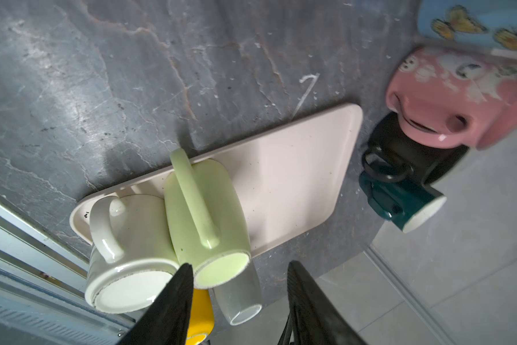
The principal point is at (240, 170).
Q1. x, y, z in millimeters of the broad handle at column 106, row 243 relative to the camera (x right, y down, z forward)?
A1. (-110, 61, 157)

